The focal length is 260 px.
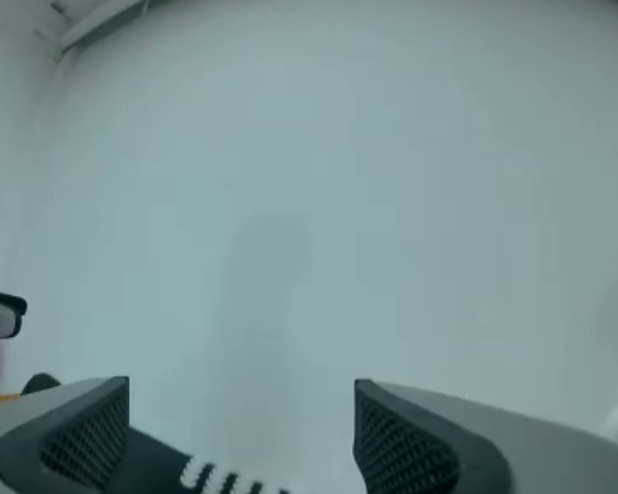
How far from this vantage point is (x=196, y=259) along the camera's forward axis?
653mm

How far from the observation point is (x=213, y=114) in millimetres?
767

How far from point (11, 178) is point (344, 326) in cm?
199.6

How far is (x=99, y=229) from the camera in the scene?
28.73 inches

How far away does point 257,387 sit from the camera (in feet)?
1.817

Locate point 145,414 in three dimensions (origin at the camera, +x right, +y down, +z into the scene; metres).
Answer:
(-0.438, 0.491, 0.550)

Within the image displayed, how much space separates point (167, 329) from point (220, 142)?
1.931 ft

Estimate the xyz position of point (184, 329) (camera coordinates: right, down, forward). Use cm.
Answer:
(-32.2, 22.4, 60.8)

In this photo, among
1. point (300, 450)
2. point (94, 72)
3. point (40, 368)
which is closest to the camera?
point (300, 450)

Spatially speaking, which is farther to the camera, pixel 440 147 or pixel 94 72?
pixel 94 72

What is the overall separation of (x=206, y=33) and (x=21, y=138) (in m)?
1.406

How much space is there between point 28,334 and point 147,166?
96.3cm

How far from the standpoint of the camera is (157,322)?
62.0cm

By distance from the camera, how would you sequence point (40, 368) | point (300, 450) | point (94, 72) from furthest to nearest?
point (94, 72) > point (40, 368) > point (300, 450)

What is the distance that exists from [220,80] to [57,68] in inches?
66.32

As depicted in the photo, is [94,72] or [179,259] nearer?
[179,259]

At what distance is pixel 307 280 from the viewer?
60.7 cm

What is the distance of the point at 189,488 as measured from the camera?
431mm

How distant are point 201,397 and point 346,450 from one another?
372mm

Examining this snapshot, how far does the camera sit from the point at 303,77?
0.749m

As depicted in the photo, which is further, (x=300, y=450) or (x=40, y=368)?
(x=40, y=368)

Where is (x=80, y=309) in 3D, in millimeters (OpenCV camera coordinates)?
(-794, 225, 662)

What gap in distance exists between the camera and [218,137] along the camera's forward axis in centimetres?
74.1
